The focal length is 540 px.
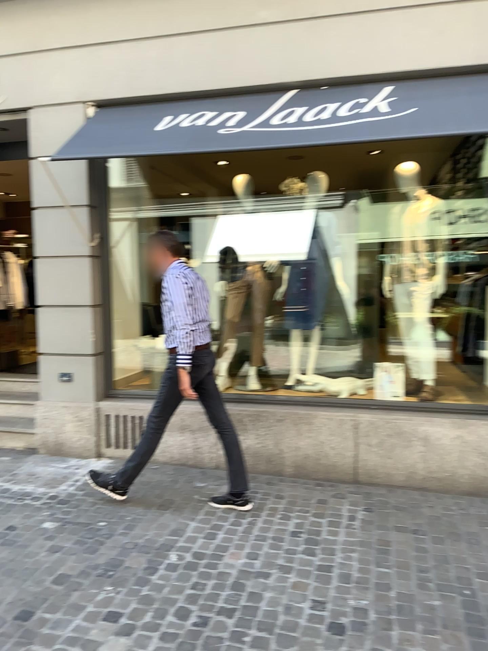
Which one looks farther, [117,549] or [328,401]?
[328,401]

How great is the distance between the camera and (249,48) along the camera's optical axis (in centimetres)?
401

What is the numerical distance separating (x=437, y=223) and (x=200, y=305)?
209 cm

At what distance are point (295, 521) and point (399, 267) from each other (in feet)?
7.25

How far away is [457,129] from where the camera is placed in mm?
3174

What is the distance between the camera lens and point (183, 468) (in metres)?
4.22

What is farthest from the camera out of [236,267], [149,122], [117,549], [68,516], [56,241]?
[236,267]

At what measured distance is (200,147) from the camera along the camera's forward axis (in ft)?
11.7

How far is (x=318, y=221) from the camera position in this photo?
4.58m

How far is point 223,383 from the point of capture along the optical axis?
4.78 meters

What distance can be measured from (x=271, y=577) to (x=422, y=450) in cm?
166

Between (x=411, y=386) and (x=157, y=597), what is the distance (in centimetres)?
266

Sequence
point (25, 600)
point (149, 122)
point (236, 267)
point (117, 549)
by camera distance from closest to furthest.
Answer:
point (25, 600) < point (117, 549) < point (149, 122) < point (236, 267)

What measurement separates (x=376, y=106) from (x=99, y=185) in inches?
90.8

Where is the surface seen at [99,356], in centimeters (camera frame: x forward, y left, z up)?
(455, 122, -27)

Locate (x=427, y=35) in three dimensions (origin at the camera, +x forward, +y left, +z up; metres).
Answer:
(3.70, -1.24, 1.96)

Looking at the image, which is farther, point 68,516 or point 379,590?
point 68,516

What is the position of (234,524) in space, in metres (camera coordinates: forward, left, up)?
(3.36, 0.07, -1.24)

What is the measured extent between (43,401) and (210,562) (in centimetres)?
236

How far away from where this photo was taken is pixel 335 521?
3404 millimetres

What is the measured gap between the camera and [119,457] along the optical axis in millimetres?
4445

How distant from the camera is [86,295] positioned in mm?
4496

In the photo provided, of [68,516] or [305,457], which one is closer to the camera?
[68,516]
